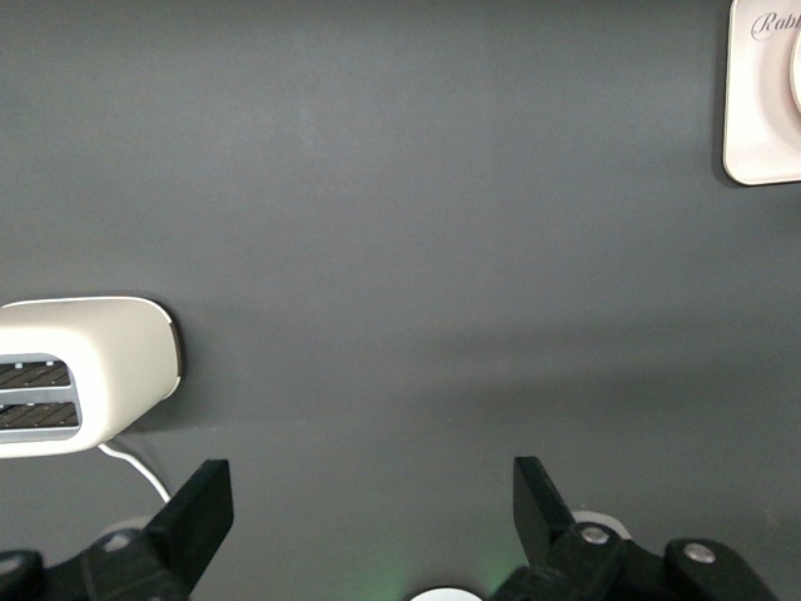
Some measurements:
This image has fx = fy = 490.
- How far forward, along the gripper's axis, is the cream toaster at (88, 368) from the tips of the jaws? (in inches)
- 11.3 inches from the fingertips.
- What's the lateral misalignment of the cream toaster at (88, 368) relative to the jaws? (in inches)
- Roughly 11.3 inches left for the cream toaster at (88, 368).
